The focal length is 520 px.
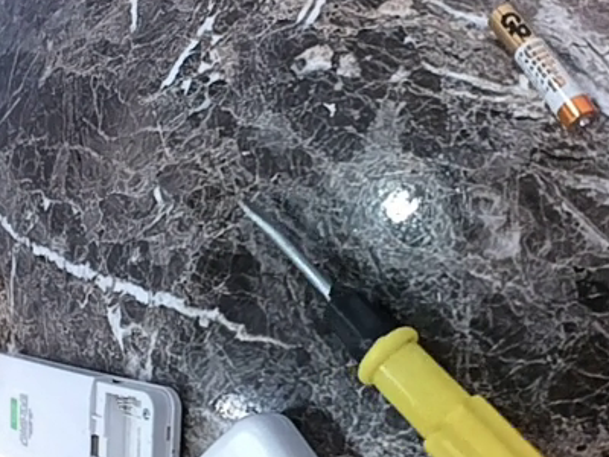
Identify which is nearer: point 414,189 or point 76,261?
point 414,189

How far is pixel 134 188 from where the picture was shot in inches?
8.52

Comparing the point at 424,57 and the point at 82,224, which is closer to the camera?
the point at 424,57

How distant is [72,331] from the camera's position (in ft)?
0.728

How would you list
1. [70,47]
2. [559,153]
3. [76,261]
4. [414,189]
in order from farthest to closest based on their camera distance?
[70,47] > [76,261] > [414,189] > [559,153]

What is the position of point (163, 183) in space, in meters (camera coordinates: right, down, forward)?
(-0.057, -0.019, 0.206)

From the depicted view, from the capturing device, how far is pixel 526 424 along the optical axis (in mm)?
116

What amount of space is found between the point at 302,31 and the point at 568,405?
153 millimetres

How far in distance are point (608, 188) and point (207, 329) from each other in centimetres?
13.4

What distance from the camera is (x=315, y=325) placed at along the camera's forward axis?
0.155 m

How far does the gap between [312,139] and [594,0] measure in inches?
3.96

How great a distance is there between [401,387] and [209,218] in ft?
0.322

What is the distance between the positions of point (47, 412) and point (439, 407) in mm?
166

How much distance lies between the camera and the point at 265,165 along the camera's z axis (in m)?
0.179

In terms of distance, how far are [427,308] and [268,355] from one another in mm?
54

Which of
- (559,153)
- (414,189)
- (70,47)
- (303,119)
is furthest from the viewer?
(70,47)

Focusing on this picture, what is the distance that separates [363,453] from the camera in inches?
5.42

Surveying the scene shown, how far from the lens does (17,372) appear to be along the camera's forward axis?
213mm

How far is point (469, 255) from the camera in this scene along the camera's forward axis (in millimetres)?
135

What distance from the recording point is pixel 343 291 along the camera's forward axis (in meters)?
0.149

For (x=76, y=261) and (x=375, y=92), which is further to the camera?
(x=76, y=261)

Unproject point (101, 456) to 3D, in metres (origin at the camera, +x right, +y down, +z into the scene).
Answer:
(-0.078, 0.084, 0.174)

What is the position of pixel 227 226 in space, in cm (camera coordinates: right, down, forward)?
(-2.7, -0.1, 18.3)
